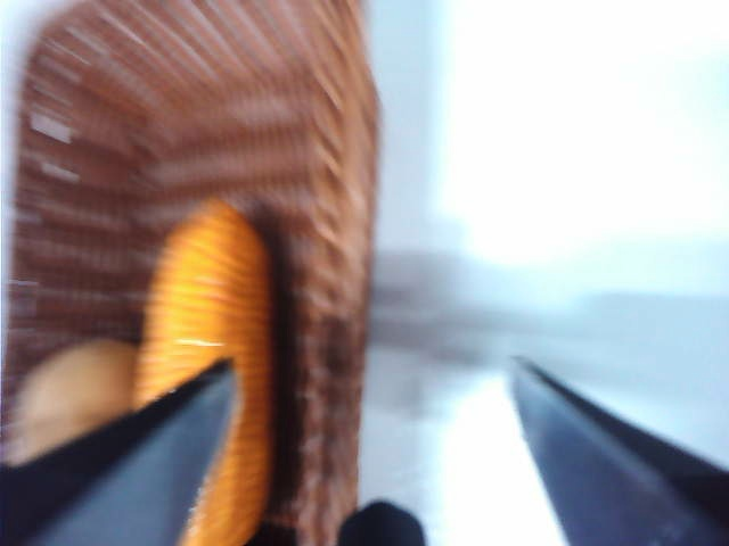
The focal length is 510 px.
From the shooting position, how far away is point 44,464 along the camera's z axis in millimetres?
61

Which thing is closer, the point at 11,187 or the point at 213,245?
the point at 213,245

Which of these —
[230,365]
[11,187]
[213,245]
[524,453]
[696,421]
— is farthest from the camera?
[11,187]

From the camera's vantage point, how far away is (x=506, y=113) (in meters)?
0.196

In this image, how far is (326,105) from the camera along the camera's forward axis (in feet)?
0.504

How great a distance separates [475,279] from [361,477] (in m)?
0.096

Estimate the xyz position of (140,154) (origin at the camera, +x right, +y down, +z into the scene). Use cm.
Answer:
(-12.4, -6.2, 27.4)

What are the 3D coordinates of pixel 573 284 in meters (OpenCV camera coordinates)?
(0.070, 0.005, 0.181)

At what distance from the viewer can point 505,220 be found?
194 millimetres

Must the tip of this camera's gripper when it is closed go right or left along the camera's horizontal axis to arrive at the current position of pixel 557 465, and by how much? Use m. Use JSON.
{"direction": "right", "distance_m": 0.028}

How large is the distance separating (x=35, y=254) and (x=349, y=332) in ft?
0.557

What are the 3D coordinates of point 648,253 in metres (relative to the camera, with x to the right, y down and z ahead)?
(0.091, -0.006, 0.170)

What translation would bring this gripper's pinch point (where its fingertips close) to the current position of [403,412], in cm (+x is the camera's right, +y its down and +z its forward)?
(1.1, 2.8, 8.6)

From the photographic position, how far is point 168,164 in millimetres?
264

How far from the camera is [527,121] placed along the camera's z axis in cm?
19.2

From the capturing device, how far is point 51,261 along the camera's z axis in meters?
0.249

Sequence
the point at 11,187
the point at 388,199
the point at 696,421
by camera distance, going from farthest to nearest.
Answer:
the point at 11,187 → the point at 388,199 → the point at 696,421

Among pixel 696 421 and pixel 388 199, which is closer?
pixel 696 421

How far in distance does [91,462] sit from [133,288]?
225 millimetres

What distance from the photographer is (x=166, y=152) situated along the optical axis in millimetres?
265

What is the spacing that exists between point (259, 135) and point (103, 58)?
0.290ft

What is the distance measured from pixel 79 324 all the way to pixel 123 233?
0.165 ft

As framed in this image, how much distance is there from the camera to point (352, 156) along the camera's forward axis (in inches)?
6.90

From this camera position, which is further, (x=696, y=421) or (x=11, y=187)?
(x=11, y=187)

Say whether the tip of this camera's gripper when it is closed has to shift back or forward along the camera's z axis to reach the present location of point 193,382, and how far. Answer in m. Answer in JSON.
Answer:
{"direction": "back", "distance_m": 0.025}

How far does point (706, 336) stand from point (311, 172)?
159 mm

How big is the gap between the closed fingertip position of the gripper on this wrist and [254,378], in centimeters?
8.2
